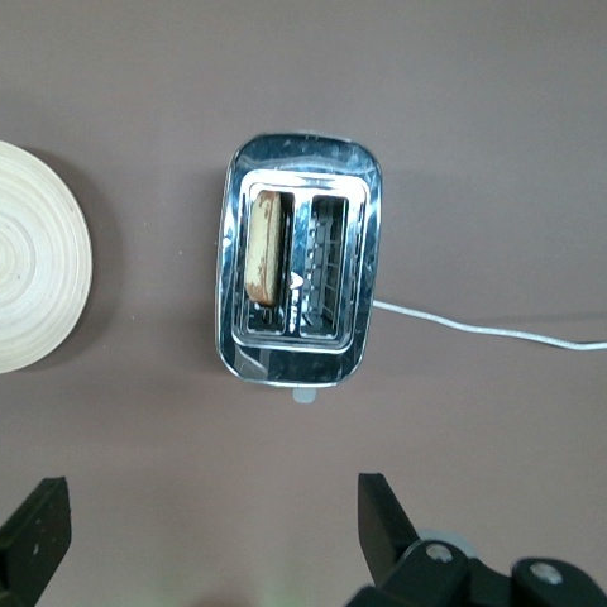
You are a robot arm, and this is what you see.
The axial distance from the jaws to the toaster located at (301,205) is 326 mm.
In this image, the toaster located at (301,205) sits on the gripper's right.
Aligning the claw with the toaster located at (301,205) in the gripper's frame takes 67 mm to the right and 120 mm up.
